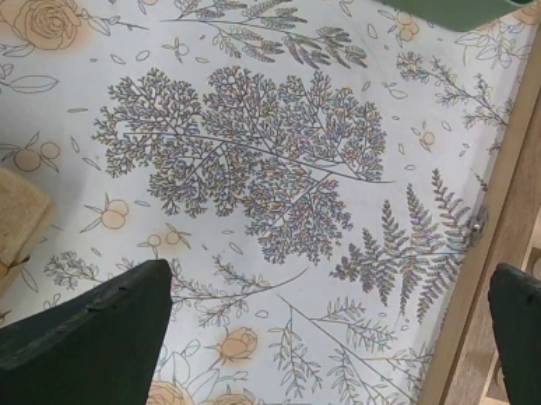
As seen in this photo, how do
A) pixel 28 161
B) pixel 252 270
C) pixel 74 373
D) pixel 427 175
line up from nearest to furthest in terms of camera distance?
pixel 74 373 < pixel 28 161 < pixel 252 270 < pixel 427 175

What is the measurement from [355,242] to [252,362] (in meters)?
0.087

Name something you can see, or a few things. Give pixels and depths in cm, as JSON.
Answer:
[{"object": "floral table", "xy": [248, 141], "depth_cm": 29.3}]

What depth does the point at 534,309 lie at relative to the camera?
4.19 inches

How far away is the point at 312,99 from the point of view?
0.300 m

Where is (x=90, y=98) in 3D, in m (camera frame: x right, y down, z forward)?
(-0.087, -0.051, 0.276)

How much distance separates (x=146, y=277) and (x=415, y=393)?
0.235 metres

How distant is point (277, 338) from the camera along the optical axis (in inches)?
11.78

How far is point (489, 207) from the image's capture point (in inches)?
12.37

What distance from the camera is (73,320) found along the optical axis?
0.106m

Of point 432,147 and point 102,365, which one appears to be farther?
point 432,147

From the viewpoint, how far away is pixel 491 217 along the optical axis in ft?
1.020

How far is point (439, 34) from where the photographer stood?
316mm

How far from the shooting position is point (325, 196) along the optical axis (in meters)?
0.303

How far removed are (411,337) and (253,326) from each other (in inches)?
3.77

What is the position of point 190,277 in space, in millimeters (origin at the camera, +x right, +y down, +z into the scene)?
(-40, 39, 289)

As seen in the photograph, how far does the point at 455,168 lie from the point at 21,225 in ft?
0.758

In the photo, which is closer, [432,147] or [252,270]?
[252,270]
